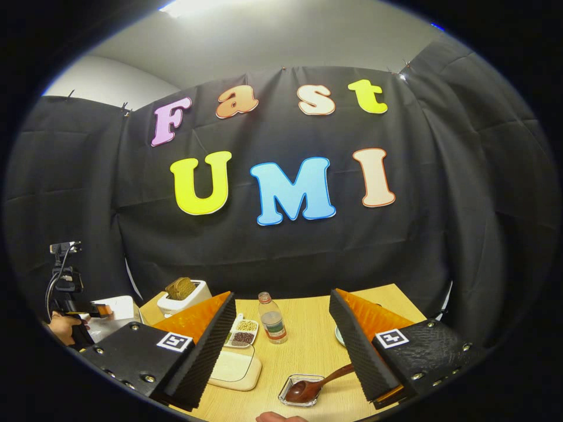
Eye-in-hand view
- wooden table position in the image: (x=309, y=346)
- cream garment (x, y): Not in this picture
